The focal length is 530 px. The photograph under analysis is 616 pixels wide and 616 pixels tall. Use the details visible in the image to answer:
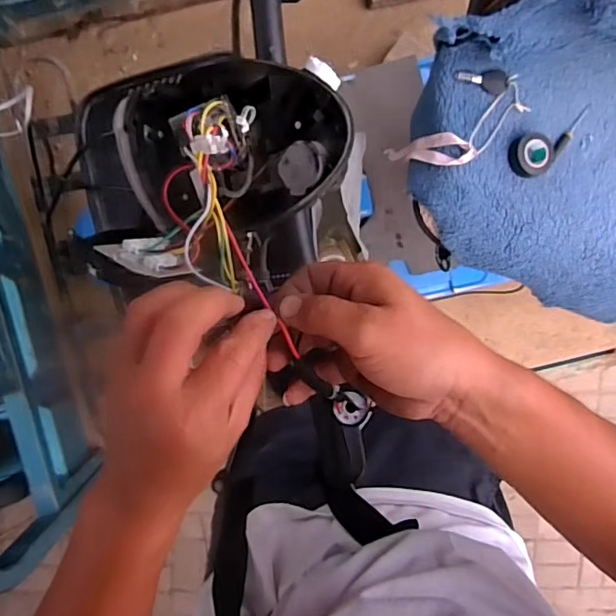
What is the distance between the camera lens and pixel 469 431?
0.294 meters

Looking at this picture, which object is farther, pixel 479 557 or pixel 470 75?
pixel 470 75

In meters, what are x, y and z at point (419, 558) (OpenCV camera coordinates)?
(0.086, 0.192, 0.404)

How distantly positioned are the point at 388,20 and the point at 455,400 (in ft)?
4.024

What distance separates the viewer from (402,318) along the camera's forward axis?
0.884 feet

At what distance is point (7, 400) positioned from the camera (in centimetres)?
103.3

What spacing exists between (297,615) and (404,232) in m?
0.849

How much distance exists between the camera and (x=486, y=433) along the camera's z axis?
291 millimetres

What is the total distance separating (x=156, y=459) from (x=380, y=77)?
3.232ft

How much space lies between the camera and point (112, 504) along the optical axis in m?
0.288

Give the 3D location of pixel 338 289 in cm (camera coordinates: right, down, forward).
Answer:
(1.8, -1.0, 30.0)

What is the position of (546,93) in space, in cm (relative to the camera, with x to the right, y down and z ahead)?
(33.4, -30.0, 72.0)

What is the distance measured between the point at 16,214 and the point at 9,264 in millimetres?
130

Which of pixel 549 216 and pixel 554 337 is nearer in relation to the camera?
pixel 549 216

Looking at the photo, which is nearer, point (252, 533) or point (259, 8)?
point (259, 8)

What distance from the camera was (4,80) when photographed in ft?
4.027

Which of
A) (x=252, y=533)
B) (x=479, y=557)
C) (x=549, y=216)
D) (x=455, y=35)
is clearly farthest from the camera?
(x=549, y=216)

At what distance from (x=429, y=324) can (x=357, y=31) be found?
1.172 metres

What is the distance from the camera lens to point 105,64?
1.233 metres

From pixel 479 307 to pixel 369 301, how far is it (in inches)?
44.49

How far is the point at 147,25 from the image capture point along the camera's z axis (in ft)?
4.035

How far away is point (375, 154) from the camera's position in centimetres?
107.9

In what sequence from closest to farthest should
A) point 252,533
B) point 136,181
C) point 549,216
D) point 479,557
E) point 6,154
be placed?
point 136,181, point 479,557, point 252,533, point 549,216, point 6,154
